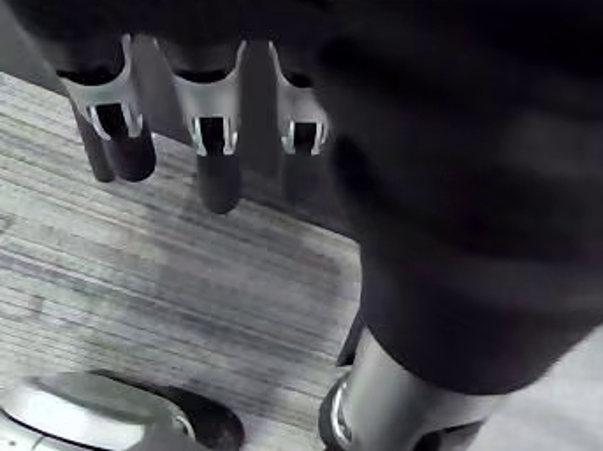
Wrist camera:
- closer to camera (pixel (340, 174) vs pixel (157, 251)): pixel (340, 174)
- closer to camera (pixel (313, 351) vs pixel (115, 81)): pixel (115, 81)
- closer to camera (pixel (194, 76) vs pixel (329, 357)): pixel (194, 76)
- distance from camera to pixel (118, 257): 61.0 cm
